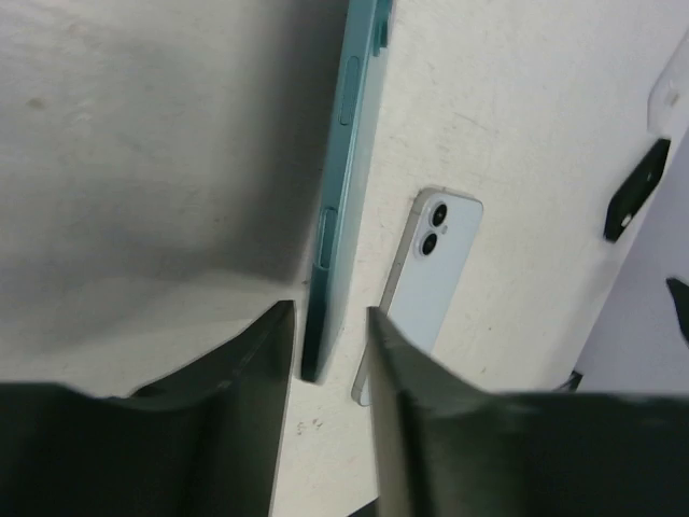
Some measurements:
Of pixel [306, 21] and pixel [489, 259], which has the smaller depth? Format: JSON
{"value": "pixel [306, 21]"}
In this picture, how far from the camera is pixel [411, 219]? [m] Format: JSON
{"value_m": 0.240}
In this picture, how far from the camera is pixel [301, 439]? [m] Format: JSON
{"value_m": 0.254}
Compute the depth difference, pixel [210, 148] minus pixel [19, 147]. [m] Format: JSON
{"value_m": 0.036}
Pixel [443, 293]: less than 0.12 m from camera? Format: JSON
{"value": false}
